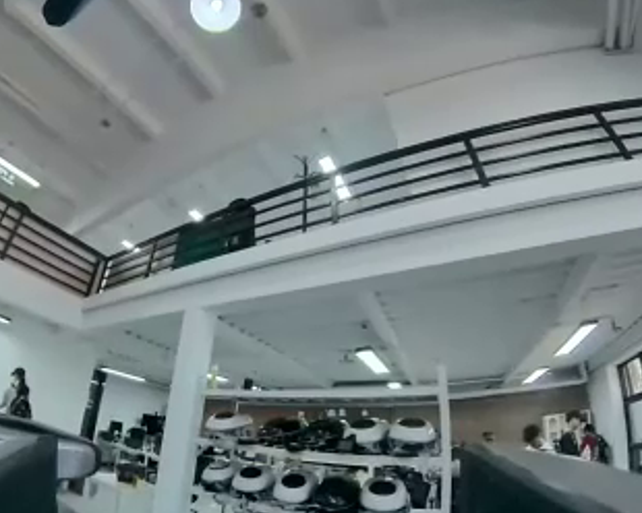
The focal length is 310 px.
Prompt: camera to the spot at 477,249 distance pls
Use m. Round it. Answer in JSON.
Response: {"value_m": 2.16}

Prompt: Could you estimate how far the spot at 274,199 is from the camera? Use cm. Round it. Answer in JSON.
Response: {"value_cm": 359}

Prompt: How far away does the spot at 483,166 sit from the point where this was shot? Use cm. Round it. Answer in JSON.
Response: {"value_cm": 269}

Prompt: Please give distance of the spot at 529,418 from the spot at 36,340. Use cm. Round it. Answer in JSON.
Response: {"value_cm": 946}

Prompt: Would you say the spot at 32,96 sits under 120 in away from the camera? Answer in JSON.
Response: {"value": false}

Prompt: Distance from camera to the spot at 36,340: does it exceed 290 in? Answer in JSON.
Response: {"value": false}

